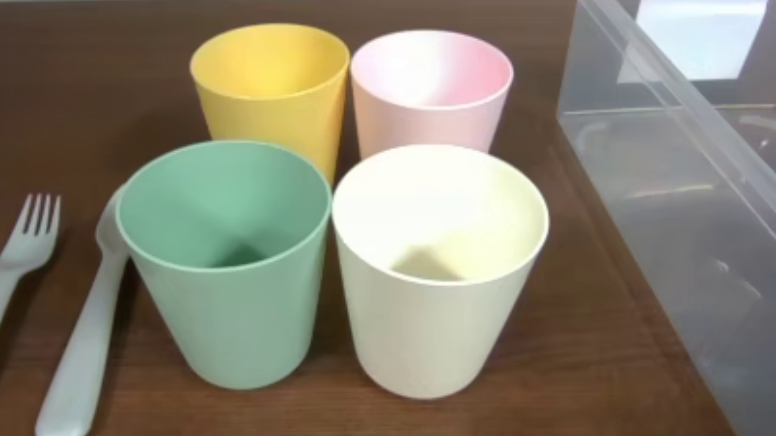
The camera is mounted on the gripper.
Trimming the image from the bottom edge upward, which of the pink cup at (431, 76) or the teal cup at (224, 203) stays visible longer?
the pink cup
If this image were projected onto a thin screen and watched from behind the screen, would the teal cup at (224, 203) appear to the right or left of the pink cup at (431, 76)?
right
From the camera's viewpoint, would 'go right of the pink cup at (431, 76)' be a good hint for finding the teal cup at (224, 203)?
no
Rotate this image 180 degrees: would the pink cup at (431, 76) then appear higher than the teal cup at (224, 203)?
no
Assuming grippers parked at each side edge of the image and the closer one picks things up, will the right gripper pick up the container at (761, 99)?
yes
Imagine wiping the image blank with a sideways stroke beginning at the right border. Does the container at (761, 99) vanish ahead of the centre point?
yes
